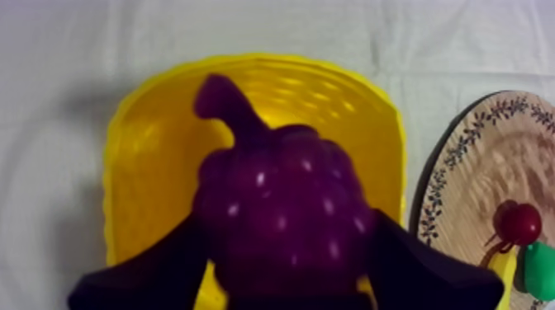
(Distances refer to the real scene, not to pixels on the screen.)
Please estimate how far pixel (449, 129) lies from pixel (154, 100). 11.4 inches
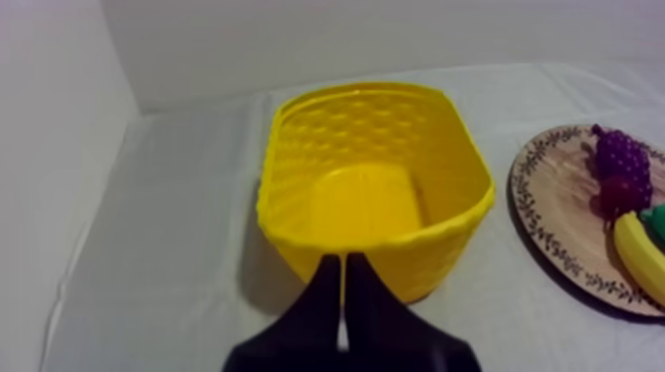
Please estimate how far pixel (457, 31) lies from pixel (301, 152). 16.1 inches
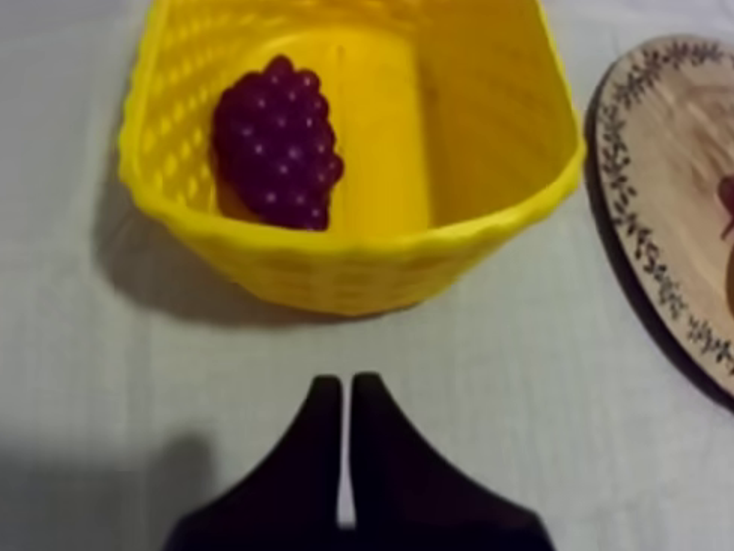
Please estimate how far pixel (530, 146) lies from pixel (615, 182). 4.6 inches
